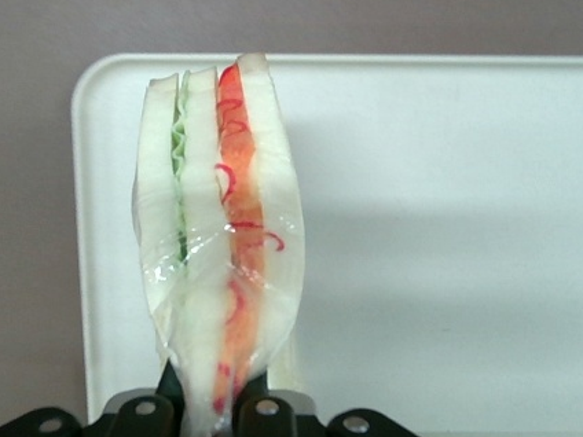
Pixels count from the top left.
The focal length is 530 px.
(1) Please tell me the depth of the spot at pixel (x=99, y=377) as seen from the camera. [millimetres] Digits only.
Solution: 351
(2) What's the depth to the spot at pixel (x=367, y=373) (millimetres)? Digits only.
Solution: 360
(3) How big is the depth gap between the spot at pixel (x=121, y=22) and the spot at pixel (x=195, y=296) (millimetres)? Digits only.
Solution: 169
